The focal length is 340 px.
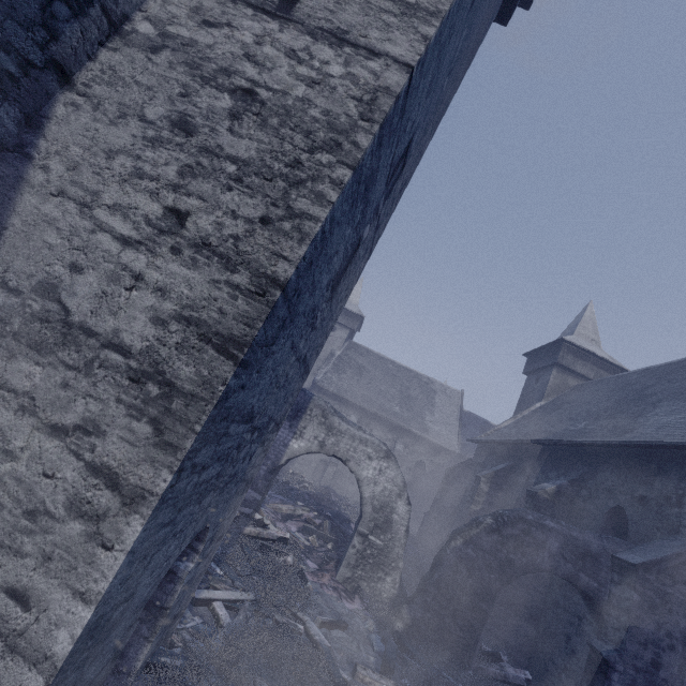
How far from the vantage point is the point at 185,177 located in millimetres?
2684

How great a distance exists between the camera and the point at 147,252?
2.50 meters

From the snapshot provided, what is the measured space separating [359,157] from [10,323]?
2.80 m

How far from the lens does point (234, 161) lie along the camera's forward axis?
274 centimetres

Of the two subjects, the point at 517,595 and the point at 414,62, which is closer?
the point at 414,62

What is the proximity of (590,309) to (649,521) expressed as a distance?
19682mm

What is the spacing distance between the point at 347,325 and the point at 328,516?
850 inches

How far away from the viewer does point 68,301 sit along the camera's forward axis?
2.38m

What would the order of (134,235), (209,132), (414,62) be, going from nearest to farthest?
1. (134,235)
2. (209,132)
3. (414,62)

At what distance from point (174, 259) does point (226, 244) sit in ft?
1.27

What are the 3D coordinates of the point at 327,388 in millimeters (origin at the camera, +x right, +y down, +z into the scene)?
(-1304, 3823, 28781)

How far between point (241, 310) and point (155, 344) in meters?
0.61

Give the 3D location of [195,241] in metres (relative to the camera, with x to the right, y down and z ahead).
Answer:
(-1.09, -0.75, 2.54)

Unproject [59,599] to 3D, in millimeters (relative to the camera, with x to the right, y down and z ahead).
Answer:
(-1584, 1434, 1916)

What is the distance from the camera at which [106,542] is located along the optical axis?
2.00m

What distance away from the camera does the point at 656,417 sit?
10891mm

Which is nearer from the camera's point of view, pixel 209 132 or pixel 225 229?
pixel 225 229

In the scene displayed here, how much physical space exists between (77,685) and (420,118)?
252 inches

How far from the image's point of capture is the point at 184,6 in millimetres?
3176

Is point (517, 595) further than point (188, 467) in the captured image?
Yes

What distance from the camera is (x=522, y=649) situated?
10391 millimetres

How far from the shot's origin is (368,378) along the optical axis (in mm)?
31641

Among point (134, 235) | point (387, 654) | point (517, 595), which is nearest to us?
point (134, 235)
